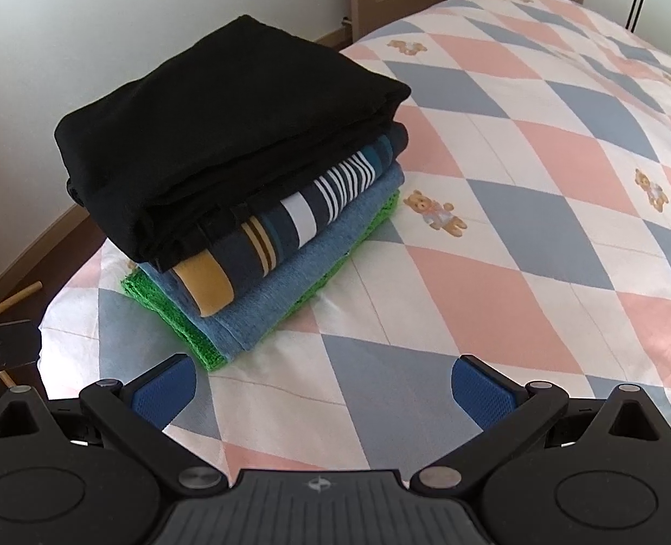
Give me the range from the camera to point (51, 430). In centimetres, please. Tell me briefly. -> The depth of point (51, 430) is 6.0 centimetres.
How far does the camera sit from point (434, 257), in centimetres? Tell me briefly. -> Along the camera's viewing axis, point (434, 257) is 43.4 centimetres out.
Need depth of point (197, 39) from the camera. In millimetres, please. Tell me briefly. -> From the lens, point (197, 39) is about 1153 millimetres away.
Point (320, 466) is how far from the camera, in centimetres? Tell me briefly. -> From the lens, point (320, 466) is about 31.7 centimetres away.
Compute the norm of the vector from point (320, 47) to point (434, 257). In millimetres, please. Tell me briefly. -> The vector from point (320, 47) to point (434, 257) has a length of 254 millimetres.
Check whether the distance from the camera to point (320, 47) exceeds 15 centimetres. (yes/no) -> Yes.
